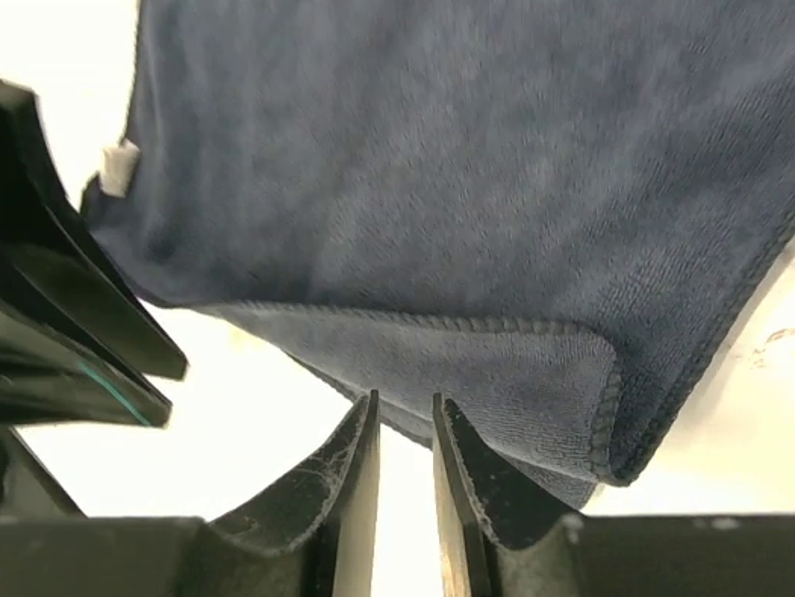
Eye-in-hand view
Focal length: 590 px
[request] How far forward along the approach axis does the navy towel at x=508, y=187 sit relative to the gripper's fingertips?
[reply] about 9.1 cm
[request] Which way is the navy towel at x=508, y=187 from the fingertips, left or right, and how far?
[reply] right 3.6 cm
